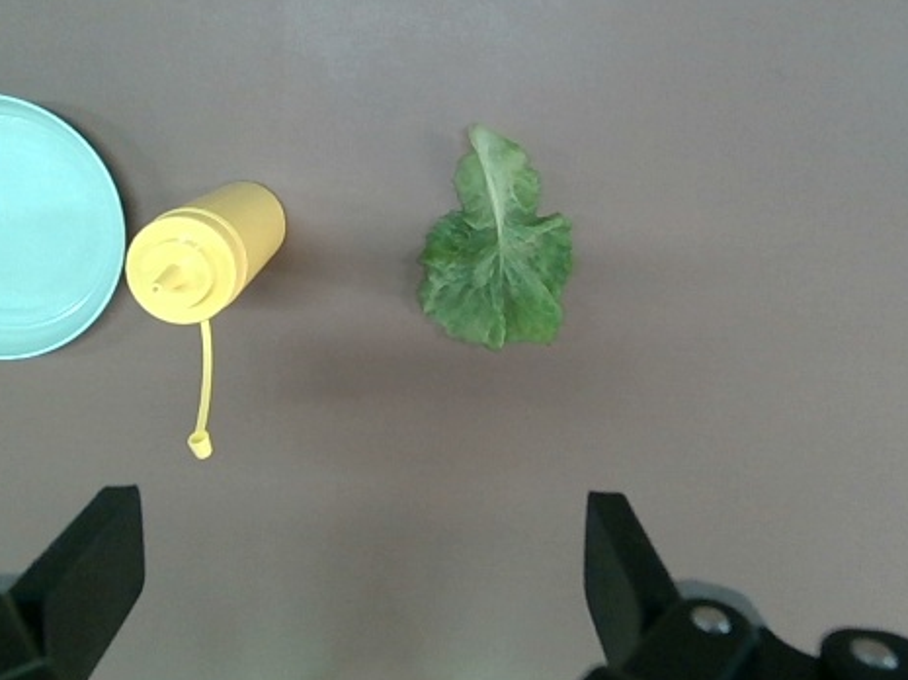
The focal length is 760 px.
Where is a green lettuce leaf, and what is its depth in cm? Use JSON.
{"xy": [496, 260], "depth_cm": 56.3}
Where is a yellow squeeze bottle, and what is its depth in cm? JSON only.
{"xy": [192, 260], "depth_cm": 40.8}
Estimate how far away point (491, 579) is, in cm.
63.0
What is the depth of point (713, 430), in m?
0.610
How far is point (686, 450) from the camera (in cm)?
61.2
